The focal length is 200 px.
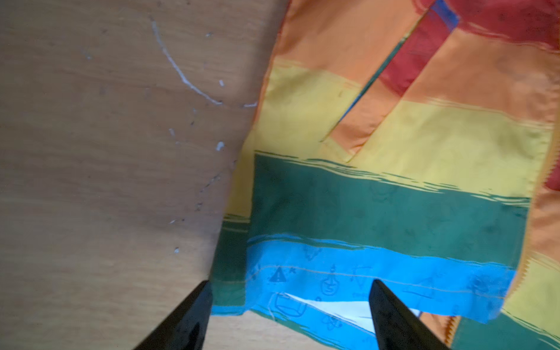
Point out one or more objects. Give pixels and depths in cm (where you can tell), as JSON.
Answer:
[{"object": "beaker", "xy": [288, 306]}, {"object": "atom", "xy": [331, 322], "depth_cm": 15.7}, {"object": "round flask", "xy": [329, 285], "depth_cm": 15.1}, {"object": "warning triangle", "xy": [277, 274], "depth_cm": 14.8}, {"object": "jacket", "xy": [386, 209], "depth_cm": 14.4}]

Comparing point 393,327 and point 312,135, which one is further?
point 312,135

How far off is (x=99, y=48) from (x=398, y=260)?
0.805 ft

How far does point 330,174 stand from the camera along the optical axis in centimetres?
14.3

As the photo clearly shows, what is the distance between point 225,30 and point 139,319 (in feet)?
0.67

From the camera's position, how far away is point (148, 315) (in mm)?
147

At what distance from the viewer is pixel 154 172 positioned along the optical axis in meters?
0.14

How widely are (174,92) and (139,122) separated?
0.100ft

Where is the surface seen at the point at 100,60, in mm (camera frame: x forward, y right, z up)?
(130, -116, 69)

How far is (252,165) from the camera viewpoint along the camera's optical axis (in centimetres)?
14.1

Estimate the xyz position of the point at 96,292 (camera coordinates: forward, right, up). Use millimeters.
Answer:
(142, -131, -78)

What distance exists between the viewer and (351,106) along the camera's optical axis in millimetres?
139

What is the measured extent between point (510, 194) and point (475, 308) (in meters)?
0.09

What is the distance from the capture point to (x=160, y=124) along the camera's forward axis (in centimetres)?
13.6

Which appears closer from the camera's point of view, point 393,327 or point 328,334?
point 393,327

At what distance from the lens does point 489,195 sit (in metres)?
0.15

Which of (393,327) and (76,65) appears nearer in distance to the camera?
(393,327)

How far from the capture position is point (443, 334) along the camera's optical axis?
0.518 feet
